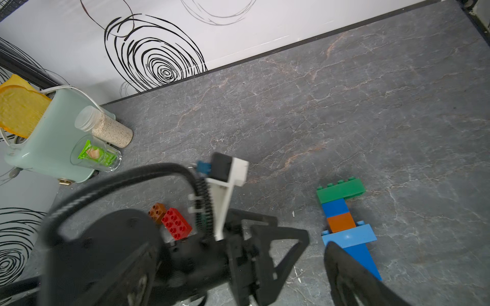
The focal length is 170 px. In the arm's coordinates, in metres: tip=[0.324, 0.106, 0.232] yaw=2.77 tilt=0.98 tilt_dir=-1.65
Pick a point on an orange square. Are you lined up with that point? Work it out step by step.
Orange square: at (341, 222)
Where the gripper would land, going straight down: (293, 245)
Gap right in the picture ≈ 0.074 m
Gap up in the picture ≈ 0.029 m
Picture right, in the arm's axes = (cos(yaw), sin(yaw)) = (cos(2.77), sin(2.77)) = (-0.932, 0.363)
Picture up, in the arm's axes = (-sin(yaw), cos(yaw)) = (-0.363, -0.932)
Move = gap right * picture right + gap up * picture up = 0.074 * (-0.932, 0.363) + 0.029 * (-0.363, -0.932) = (-0.079, 0.000) m
New position = tip + move = (0.324, 0.106) + (-0.079, 0.000) = (0.245, 0.106) m
Distance to move = sqrt((-0.079)^2 + 0.000^2) = 0.079 m
Lined up (within 0.02 m)? 0.079 >= 0.02, so no
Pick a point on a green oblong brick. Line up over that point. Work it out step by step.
Green oblong brick: at (351, 188)
Where the gripper would land, going straight down: (293, 245)
Gap right in the picture ≈ 0.096 m
Gap up in the picture ≈ 0.072 m
Picture right, in the arm's axes = (cos(yaw), sin(yaw)) = (cos(2.77), sin(2.77)) = (-0.932, 0.363)
Picture up, in the arm's axes = (-sin(yaw), cos(yaw)) = (-0.363, -0.932)
Move = gap right * picture right + gap up * picture up = 0.096 * (-0.932, 0.363) + 0.072 * (-0.363, -0.932) = (-0.116, -0.032) m
New position = tip + move = (0.324, 0.106) + (-0.116, -0.032) = (0.208, 0.074) m
Distance to move = sqrt((-0.116)^2 + (-0.032)^2) = 0.120 m
Lined up already (within 0.02 m)? 0.120 >= 0.02, so no
